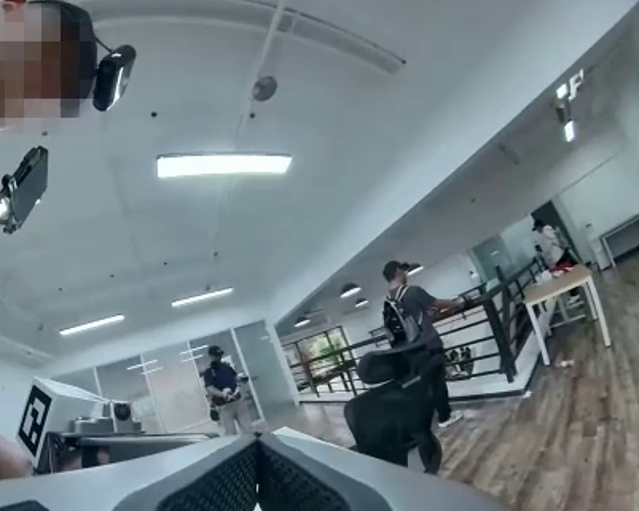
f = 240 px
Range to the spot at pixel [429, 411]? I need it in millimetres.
Estimated at 937 millimetres.
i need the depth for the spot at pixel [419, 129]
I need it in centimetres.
252.1 centimetres.
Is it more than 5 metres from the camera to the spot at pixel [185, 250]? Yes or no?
no
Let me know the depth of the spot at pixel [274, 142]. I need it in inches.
Approximately 113.6 inches.
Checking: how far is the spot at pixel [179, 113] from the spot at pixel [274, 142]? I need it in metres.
Roughly 1.152 metres in a straight line.
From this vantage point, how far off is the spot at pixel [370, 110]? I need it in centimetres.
That's 293.3 centimetres.
